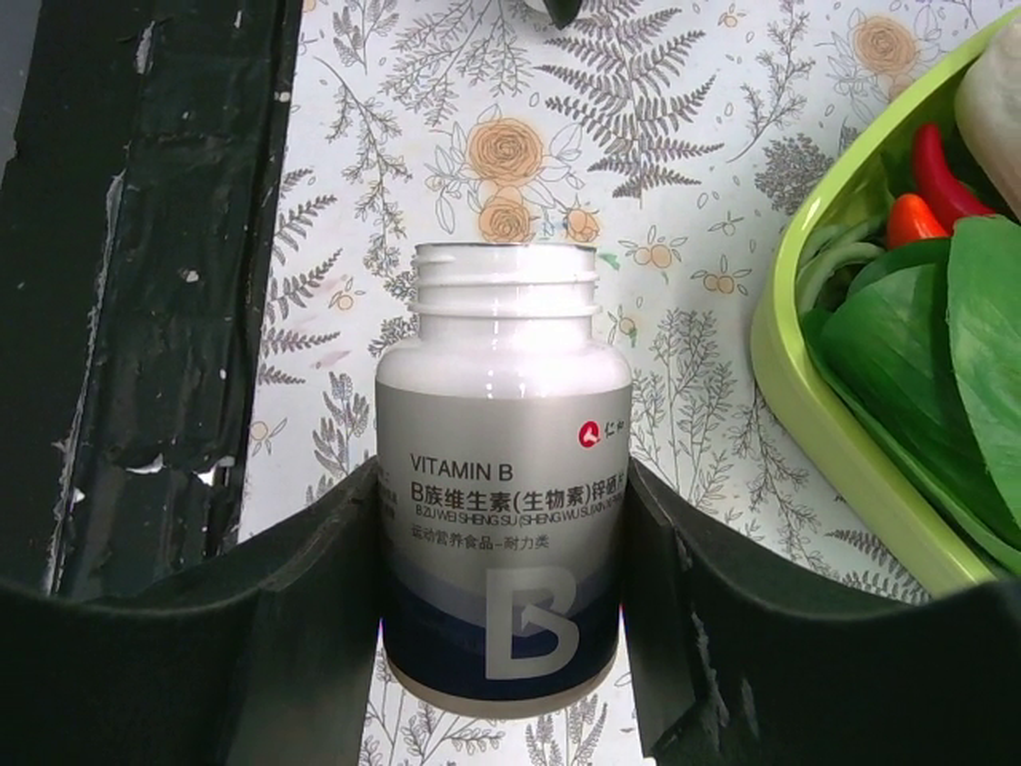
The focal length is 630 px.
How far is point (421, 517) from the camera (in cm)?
10.9
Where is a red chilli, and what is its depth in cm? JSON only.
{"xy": [948, 198], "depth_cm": 26.2}
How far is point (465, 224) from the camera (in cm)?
31.9
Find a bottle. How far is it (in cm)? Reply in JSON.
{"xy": [504, 407], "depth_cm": 10.0}
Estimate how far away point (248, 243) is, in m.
0.312
